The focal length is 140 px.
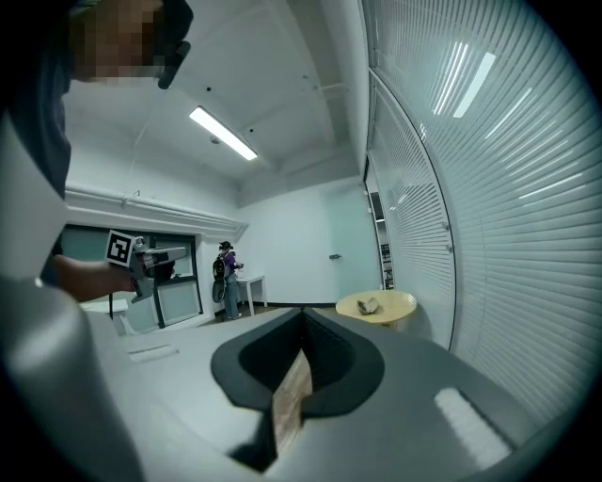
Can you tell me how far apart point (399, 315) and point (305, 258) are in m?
2.13

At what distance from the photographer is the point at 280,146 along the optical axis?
262.8cm

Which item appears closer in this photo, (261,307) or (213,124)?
(213,124)

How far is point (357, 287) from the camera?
2.41 m

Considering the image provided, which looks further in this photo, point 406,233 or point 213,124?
point 213,124

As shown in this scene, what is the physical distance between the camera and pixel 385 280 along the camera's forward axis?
227.7 centimetres

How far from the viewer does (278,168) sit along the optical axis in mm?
3114

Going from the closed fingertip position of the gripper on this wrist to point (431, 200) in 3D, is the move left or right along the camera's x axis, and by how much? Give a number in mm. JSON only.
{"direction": "right", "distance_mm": 705}

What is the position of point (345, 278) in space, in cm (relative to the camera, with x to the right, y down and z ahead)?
(77.7, 73.6, 249.4)

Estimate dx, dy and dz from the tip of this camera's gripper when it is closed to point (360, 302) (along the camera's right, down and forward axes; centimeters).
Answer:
(43.4, 42.8, 85.4)

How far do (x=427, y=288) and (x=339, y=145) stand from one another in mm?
3015

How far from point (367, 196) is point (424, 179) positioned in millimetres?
1911

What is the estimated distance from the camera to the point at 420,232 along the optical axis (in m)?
0.79

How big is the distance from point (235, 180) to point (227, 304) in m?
3.03

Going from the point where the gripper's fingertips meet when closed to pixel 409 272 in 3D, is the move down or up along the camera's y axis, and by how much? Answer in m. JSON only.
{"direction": "down", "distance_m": 0.245}

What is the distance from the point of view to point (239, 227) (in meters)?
3.39

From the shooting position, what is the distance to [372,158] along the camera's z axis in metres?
1.53

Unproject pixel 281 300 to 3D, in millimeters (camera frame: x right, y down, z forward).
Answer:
(-473, 1365, 2920)

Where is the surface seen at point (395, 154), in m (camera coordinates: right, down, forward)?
(0.723, -0.655, 0.902)

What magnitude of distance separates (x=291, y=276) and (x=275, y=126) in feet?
9.43

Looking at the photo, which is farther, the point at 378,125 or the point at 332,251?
the point at 332,251

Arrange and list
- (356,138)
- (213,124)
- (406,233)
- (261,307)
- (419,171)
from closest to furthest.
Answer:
(419,171)
(406,233)
(213,124)
(356,138)
(261,307)

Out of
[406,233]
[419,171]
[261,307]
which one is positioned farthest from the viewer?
[261,307]

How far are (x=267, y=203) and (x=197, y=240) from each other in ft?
5.67

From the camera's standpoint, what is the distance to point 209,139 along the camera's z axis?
1959 mm

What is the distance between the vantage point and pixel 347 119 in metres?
2.00

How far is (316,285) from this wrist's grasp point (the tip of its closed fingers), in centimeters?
272.6
